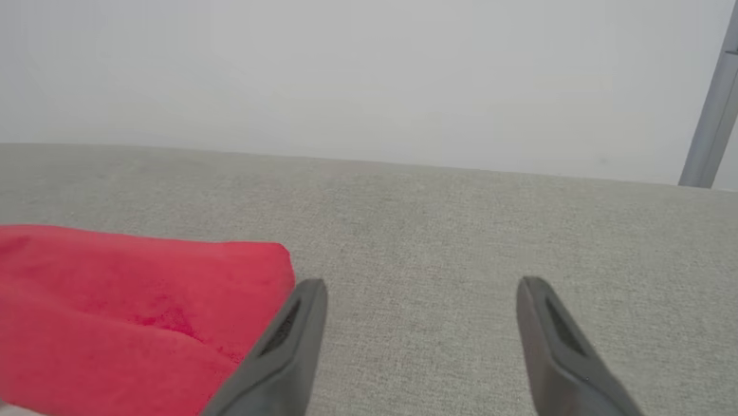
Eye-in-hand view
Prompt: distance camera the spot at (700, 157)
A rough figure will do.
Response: In this image, the depth of the spot at (700, 157) is roughly 60 centimeters.

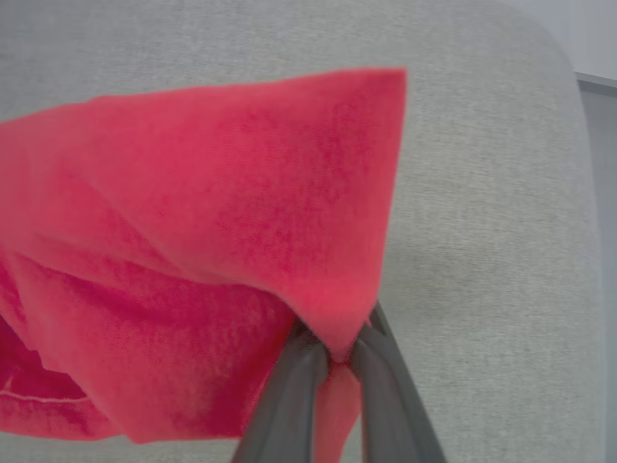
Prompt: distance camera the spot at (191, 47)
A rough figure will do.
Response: In this image, the depth of the spot at (191, 47) is roughly 25 centimeters.

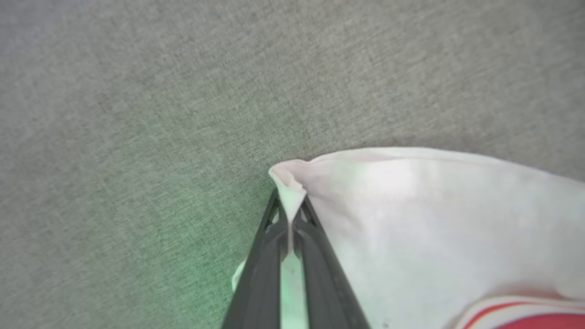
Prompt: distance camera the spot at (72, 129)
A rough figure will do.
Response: In this image, the depth of the spot at (72, 129) is roughly 9 centimeters.

